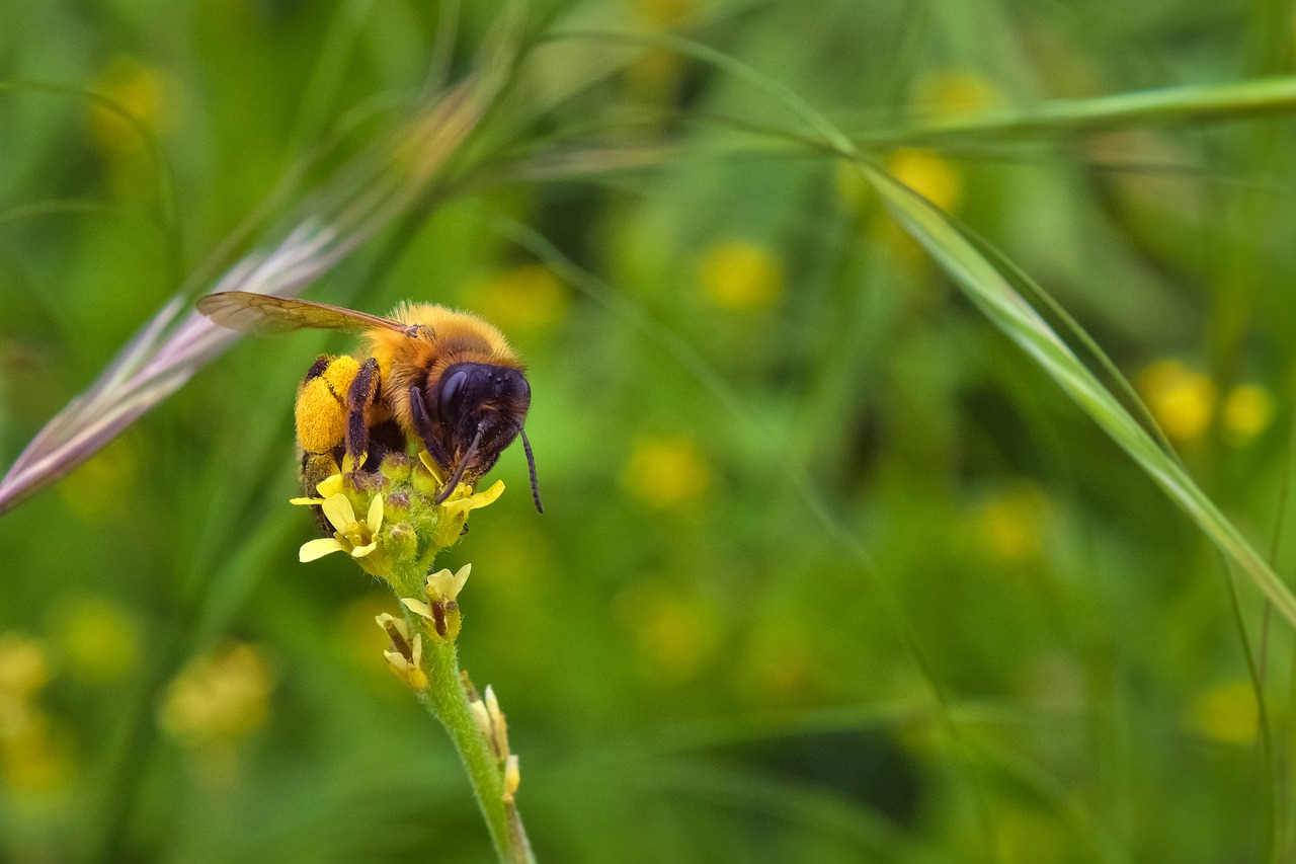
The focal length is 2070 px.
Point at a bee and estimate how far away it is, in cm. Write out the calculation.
Position in the image: (398, 387)
Edges: (198, 309), (522, 428)
Span in the image = sqrt((522 - 198)^2 + (428 - 309)^2) = 345 px
Actual span ≈ 1.3 cm
Distance = focal length * actual span / span in the image = 2070 * 1.3 / 345 = 7.8 cm
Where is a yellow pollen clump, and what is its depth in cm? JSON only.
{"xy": [324, 405], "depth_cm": 7.8}
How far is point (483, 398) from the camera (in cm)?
7.9
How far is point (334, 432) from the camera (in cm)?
7.8
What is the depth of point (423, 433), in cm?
7.7
